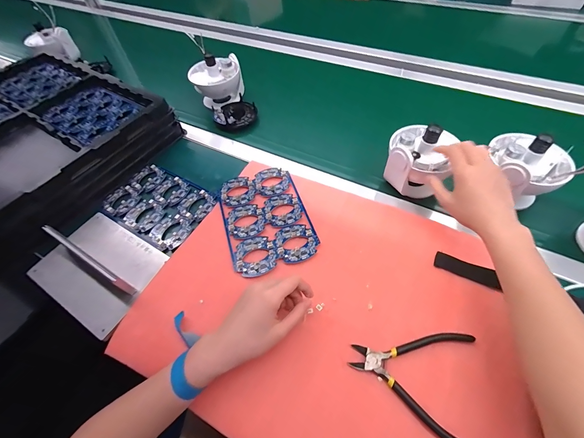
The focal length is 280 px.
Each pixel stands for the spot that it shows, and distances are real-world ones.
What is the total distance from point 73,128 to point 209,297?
1.522ft

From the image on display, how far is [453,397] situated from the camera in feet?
1.05

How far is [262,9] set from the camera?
1.40 metres

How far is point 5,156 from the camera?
552mm

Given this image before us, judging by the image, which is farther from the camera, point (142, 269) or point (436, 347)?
point (142, 269)

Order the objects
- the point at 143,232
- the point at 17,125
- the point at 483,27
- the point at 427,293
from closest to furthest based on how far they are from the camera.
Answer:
the point at 427,293, the point at 143,232, the point at 17,125, the point at 483,27

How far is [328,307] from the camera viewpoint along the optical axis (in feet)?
1.26

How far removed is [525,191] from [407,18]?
1.17m

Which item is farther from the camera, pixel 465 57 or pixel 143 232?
pixel 465 57

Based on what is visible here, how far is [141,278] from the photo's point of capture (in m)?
0.43

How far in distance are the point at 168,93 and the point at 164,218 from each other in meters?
0.99

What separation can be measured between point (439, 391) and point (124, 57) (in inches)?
62.37

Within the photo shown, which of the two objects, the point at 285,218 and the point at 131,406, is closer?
the point at 131,406

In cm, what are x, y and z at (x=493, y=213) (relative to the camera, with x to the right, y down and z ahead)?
(25.5, -0.7, 34.9)

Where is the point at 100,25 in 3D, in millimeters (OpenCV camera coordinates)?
(-821, -827, 1191)

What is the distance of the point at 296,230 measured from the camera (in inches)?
17.78

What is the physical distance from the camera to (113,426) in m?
0.30

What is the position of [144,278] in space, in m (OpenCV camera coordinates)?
(-0.227, 0.091, 0.429)

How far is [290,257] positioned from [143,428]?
0.870ft

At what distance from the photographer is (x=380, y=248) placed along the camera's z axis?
1.398ft

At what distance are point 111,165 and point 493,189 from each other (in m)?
0.63

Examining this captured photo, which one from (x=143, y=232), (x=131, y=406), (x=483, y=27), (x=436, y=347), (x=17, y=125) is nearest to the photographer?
(x=131, y=406)

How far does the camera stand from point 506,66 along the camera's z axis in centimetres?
111.1
